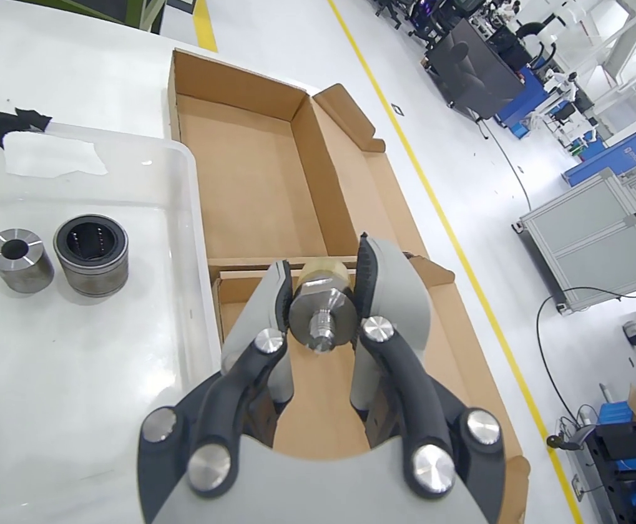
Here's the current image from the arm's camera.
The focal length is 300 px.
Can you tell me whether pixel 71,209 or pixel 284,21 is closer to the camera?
pixel 71,209
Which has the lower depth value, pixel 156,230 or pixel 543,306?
pixel 156,230
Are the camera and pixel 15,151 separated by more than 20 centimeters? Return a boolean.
True
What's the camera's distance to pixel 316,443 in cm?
33.4
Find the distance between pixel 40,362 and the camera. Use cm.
25.7
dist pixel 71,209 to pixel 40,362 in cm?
15.7
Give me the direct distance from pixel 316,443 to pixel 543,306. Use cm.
278.2
